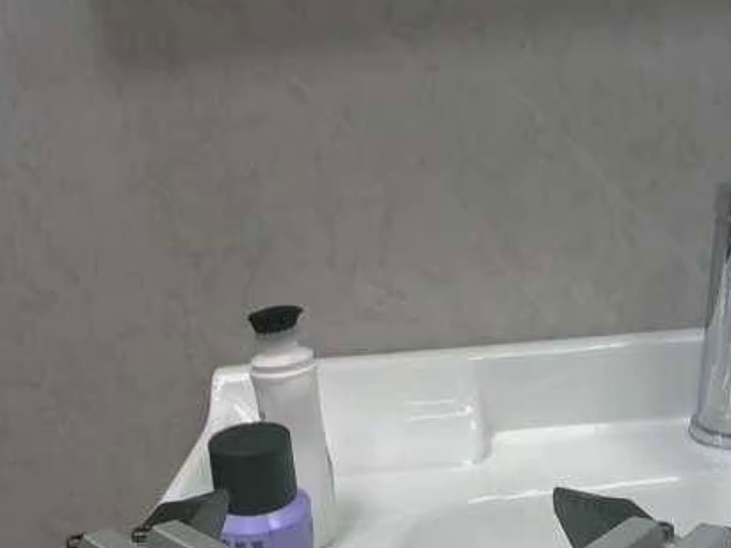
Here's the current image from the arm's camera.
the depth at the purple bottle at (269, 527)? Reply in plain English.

The purple bottle at (269, 527) is at a depth of 27.2 centimeters.

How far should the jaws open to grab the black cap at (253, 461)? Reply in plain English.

Side to side, the width of the black cap at (253, 461) is about 3.2 centimeters.

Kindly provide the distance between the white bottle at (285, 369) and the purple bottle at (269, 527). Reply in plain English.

The estimated distance from the purple bottle at (269, 527) to the white bottle at (285, 369) is 13.1 centimeters.

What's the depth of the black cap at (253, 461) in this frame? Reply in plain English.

The distance from the camera to the black cap at (253, 461) is 26.9 centimeters.

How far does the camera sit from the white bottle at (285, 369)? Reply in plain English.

The white bottle at (285, 369) lies at roughly 38.9 centimeters from the camera.

